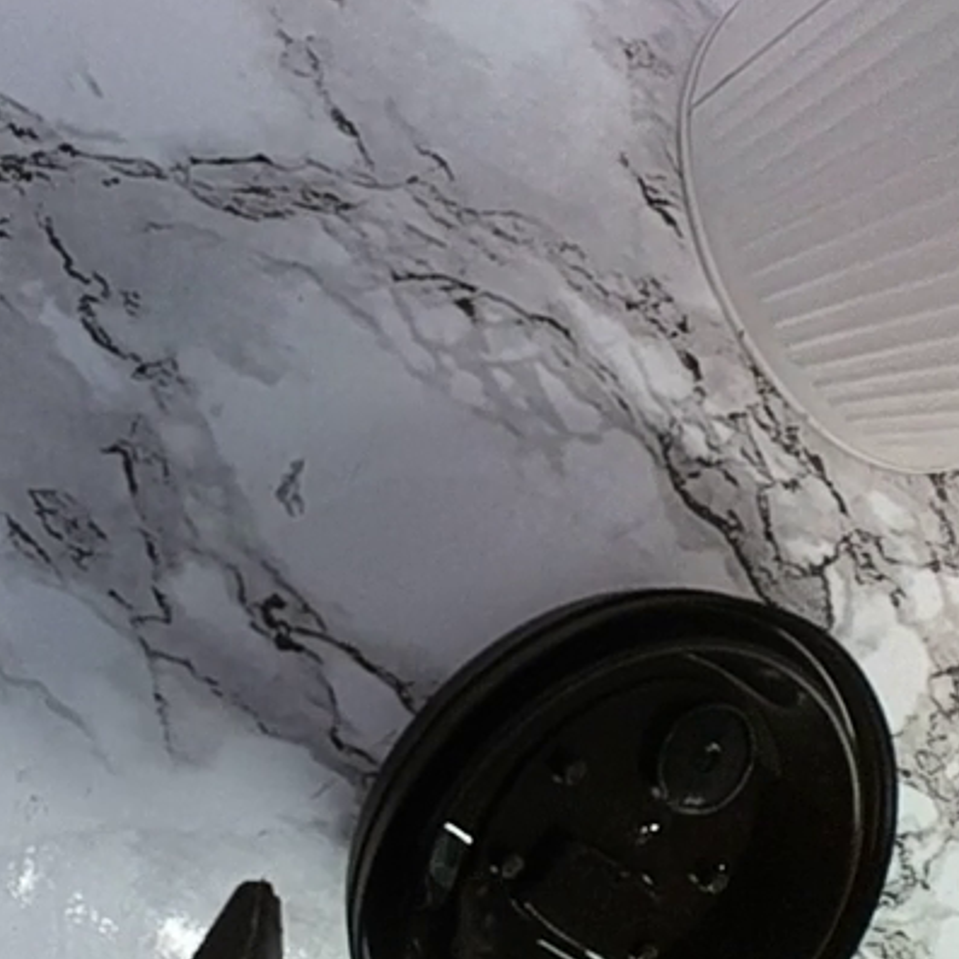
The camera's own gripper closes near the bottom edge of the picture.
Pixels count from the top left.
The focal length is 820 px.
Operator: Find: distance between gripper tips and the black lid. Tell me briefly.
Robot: roughly 4.4 cm
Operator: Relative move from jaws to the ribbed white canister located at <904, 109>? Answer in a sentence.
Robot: Head 6.4 cm to the right, 9.7 cm up and 2.5 cm forward.
